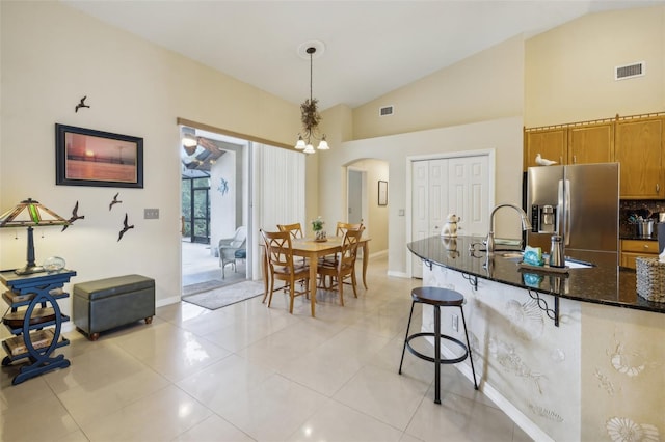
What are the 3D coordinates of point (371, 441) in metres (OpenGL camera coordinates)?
(0.21, -1.20, -1.65)

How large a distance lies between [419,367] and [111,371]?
2380 mm

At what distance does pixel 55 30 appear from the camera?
2.85 metres

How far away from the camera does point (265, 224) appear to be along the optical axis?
206 inches

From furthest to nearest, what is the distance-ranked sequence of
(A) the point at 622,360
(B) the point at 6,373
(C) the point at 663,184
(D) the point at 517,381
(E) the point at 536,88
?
(E) the point at 536,88, (C) the point at 663,184, (B) the point at 6,373, (D) the point at 517,381, (A) the point at 622,360

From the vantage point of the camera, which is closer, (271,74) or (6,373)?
(6,373)

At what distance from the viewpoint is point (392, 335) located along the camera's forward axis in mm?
2975

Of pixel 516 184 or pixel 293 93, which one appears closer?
pixel 516 184

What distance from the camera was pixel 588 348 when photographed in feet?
4.67

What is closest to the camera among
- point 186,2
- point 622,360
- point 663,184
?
point 622,360

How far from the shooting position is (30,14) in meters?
2.71

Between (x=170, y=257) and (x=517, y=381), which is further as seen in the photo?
(x=170, y=257)

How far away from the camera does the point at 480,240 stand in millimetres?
3176

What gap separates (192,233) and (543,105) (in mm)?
10177

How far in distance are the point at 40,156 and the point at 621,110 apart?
677 centimetres

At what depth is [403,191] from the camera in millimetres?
5336

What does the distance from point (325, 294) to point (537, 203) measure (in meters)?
3.07

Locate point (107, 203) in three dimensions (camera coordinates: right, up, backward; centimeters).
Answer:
(-242, 18, -326)

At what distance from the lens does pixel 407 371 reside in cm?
234

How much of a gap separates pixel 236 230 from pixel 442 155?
4425 mm

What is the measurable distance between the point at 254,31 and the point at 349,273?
3180 mm

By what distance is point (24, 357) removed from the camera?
2252 mm

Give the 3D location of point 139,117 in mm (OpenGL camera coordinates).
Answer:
(-2219, 1190, -3484)
